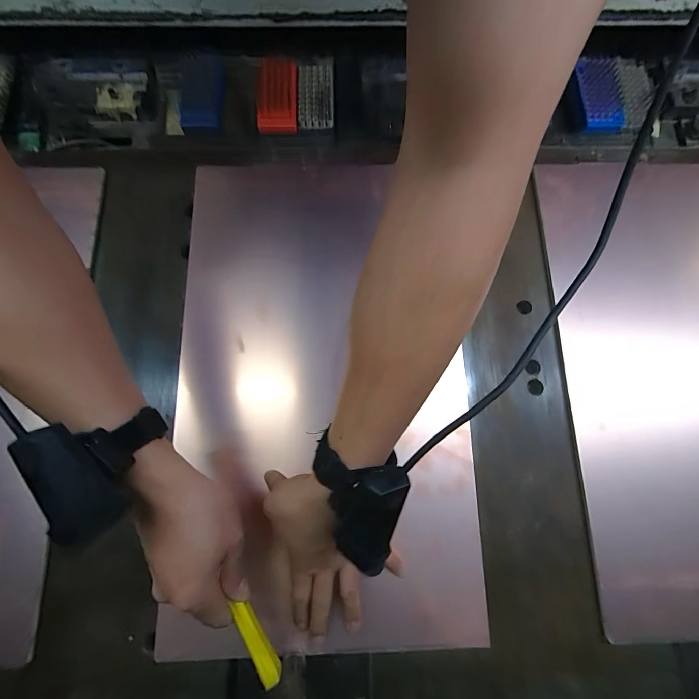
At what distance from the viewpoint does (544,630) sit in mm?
357

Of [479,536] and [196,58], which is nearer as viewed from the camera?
[479,536]

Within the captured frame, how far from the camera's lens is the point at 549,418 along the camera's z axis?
403 millimetres

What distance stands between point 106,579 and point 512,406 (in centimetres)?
50.2

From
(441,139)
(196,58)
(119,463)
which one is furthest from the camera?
(196,58)

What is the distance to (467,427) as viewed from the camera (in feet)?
1.289

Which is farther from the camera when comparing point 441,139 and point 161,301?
point 161,301

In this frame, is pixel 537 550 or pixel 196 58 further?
pixel 196 58

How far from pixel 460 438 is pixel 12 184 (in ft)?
1.473

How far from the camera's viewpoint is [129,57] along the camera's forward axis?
0.499m

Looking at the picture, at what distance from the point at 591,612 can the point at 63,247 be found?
1.987ft

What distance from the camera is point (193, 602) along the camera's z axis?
0.812 feet

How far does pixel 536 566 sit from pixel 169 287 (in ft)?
1.798

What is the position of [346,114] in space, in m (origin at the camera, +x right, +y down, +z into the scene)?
(-0.005, -0.352, 0.495)

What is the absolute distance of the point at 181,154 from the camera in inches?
18.67

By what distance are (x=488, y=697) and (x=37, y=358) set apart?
51.6 cm

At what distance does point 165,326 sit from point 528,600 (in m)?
0.529

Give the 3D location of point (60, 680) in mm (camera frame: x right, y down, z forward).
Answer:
(-290, 333, 332)

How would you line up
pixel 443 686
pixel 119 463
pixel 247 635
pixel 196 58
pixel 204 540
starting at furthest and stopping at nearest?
pixel 196 58, pixel 443 686, pixel 247 635, pixel 204 540, pixel 119 463

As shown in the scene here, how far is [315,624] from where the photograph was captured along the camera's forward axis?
33.3cm

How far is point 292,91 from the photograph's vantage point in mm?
477

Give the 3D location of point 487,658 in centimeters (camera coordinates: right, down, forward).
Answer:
(14.8, 33.3, 35.6)

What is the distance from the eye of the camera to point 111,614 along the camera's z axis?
1.172 ft
